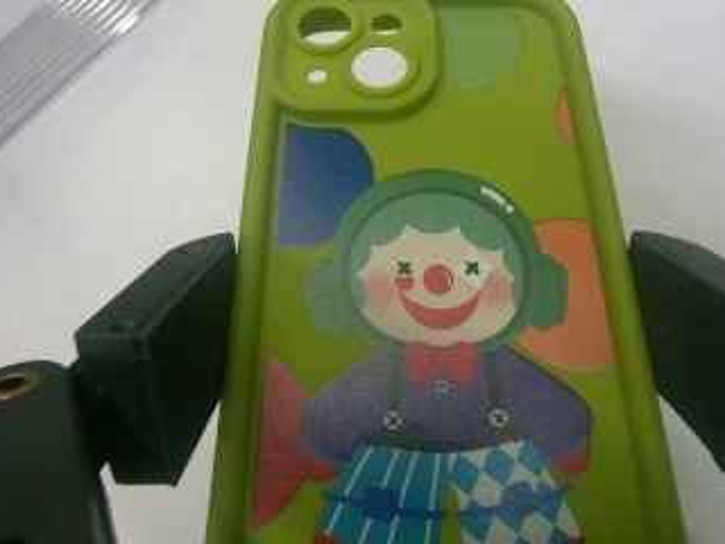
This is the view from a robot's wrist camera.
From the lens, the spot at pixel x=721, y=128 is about 15.7 centimetres away.
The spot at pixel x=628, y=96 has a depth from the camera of 17.4 centimetres.
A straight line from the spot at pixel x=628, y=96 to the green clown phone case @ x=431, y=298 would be 14.3 centimetres long.
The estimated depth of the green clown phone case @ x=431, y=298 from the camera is 8.4 centimetres.
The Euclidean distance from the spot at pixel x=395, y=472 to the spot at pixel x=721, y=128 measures 16.3 centimetres.
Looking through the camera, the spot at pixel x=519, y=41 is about 10.4 centimetres away.
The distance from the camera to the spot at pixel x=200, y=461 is 16.5 centimetres.
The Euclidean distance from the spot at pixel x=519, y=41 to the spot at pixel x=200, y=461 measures 15.4 centimetres.
